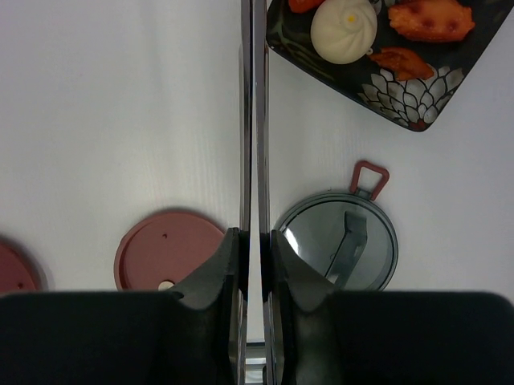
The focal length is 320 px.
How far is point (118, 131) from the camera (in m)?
0.338
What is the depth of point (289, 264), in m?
0.099
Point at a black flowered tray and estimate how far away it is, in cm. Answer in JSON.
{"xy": [413, 103], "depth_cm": 30.7}
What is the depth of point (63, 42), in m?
0.318
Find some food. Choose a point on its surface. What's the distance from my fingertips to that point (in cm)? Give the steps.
Where the fingertips would meet: at (256, 236), depth ≈ 14.9 cm
Food: at (343, 28), depth ≈ 26.7 cm
Ahead = object depth - fingertip depth = 26.7 - 14.9 = 11.8 cm
Right of the fingertips ≈ 7.3 cm
Down from the fingertips ≈ -16.3 cm
Total distance = √(ahead² + right² + down²) = √(11.8² + 7.3² + (-16.3)²) = 21.4 cm
